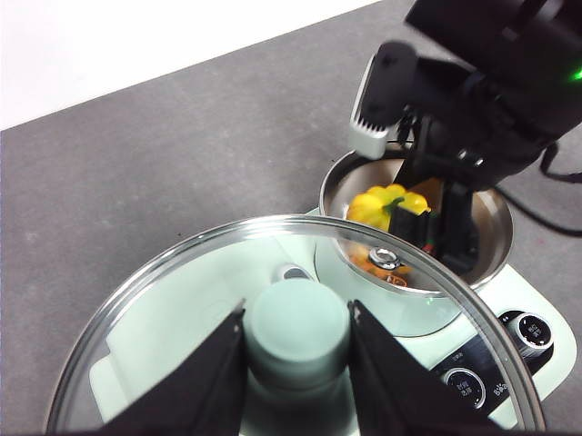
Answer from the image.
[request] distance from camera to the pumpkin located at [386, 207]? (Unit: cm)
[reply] Approximately 33.7 cm.
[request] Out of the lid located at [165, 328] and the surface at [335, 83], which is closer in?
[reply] It looks like the lid located at [165, 328] is nearer.
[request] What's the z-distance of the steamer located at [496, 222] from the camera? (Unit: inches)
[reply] Its depth is about 13.4 in.
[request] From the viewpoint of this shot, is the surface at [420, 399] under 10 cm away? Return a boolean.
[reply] True
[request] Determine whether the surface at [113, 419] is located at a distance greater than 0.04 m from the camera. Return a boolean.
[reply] True
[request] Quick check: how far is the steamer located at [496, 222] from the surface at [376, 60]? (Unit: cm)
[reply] Straight line: 17.0 cm.
